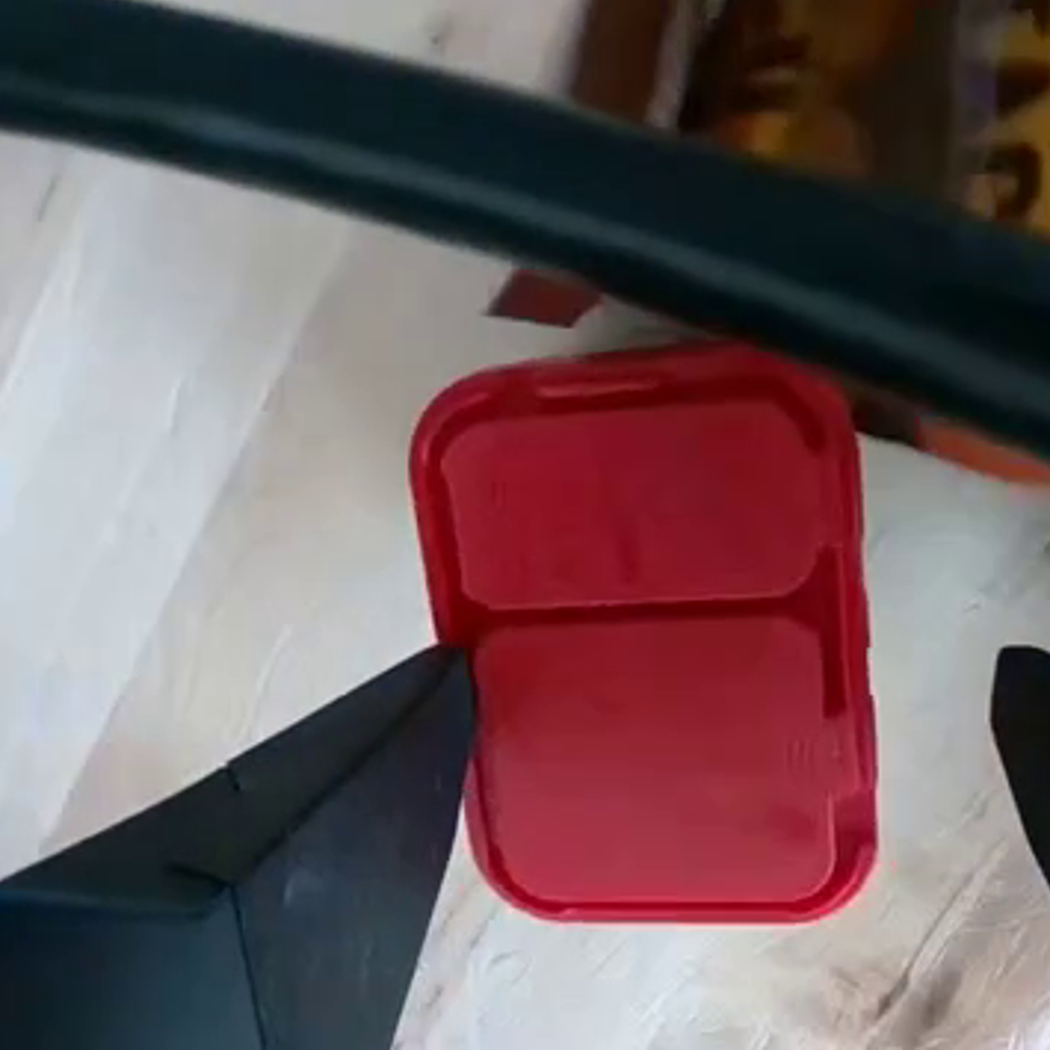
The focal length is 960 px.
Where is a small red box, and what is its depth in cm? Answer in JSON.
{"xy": [658, 672], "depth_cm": 10.8}
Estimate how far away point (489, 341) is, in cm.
17.8
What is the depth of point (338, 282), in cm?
17.5
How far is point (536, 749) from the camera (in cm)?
11.2
